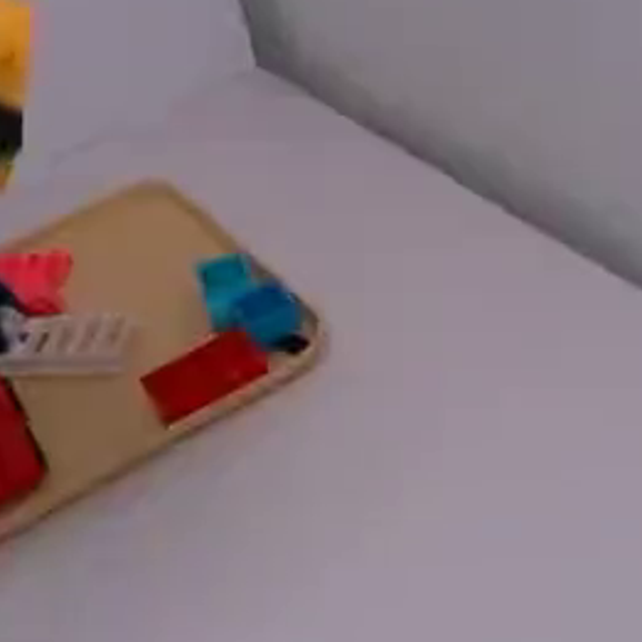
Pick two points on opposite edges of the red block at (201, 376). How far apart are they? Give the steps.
True size ≈ 6.3 cm
Edge pixels: (155, 402), (254, 347)
Size in pixels = √((254 - 155)² + (402 - 347)²) = 113 px
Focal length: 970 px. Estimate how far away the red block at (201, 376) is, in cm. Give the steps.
Depth = focal length · true size / size in pixels = 970 · 6.3 / 113 = 54.1 cm
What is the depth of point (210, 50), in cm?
87.3
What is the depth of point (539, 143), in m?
0.608
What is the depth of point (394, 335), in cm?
56.1
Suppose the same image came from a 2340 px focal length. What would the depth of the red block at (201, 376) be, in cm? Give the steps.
Depth = focal length · true size / size in pixels = 2340 · 6.3 / 113 = 130.5 cm
